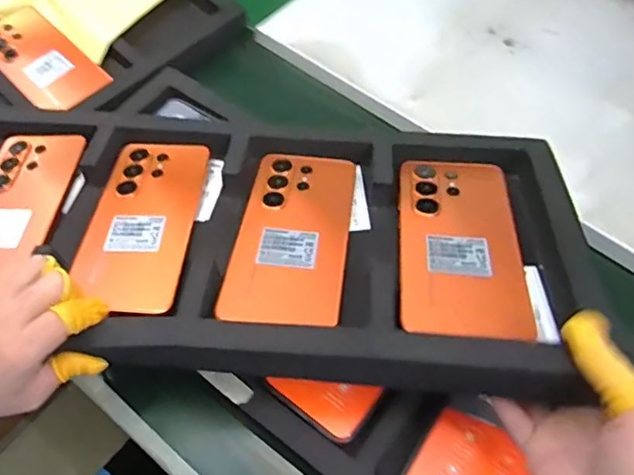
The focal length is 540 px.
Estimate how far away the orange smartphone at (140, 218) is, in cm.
40.7
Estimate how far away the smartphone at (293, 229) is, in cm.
38.8
